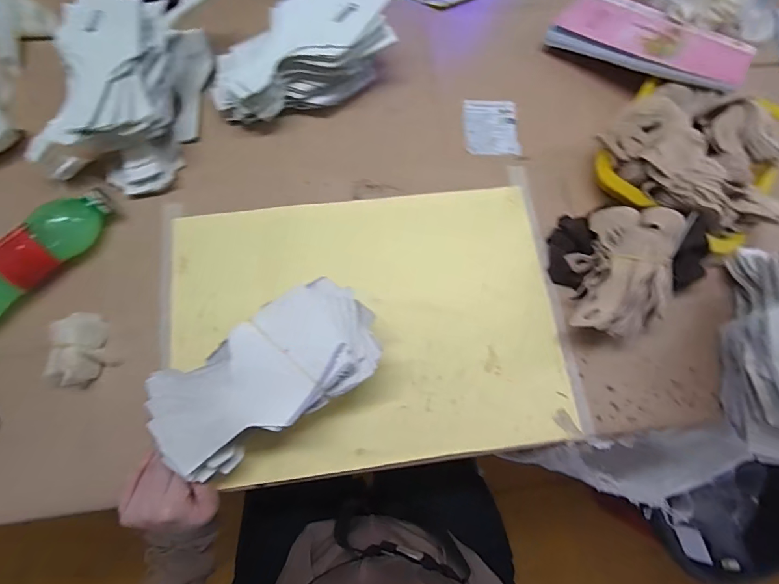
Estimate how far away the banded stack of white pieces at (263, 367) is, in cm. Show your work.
Opposite edges: (156, 448), (373, 315)
Real size ≈ 24.1 cm
Size in pixels = √((373 - 156)² + (448 - 315)²) = 255 px
Focal length ≈ 420 px
Depth = focal length · real size / size in pixels = 420 · 24.1 / 255 = 39.7 cm
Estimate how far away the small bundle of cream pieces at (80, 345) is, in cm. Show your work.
Opposite edges: (77, 312), (77, 387)
Real size ≈ 8.1 cm
Size in pixels = 387 - 312 = 75 px
Depth = focal length · real size / size in pixels = 420 · 8.1 / 75 = 45.4 cm
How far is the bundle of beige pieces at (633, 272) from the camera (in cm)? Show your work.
Opposite edges: (626, 206), (626, 338)
Real size ≈ 15.0 cm
Size in pixels = 338 - 206 = 132 px
Depth = focal length · real size / size in pixels = 420 · 15.0 / 132 = 47.7 cm
